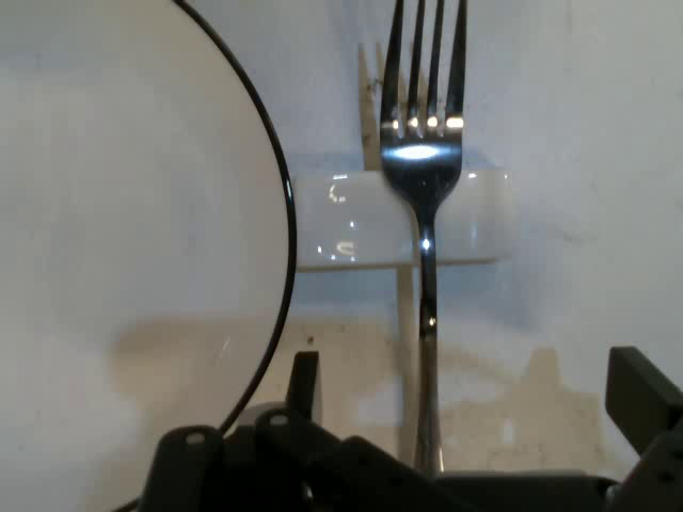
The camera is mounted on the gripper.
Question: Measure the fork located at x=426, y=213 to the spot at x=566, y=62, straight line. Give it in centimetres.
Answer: 7.8 cm

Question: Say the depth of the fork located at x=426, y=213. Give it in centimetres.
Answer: 20.8 cm

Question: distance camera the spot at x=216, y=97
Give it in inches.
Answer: 8.1 in

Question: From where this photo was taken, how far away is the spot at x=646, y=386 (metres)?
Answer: 0.145 m

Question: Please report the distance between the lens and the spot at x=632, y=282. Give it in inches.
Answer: 9.1 in

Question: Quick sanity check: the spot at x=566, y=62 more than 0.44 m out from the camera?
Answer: no

